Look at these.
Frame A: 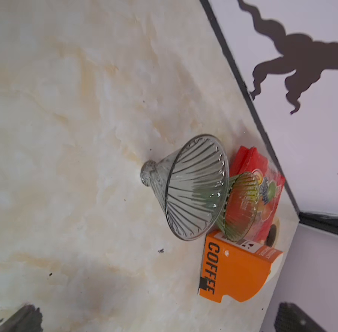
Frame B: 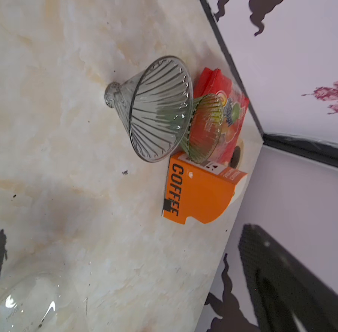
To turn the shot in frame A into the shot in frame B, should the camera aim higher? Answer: no
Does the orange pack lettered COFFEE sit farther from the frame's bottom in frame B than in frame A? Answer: yes
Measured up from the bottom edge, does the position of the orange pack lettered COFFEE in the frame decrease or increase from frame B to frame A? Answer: decrease
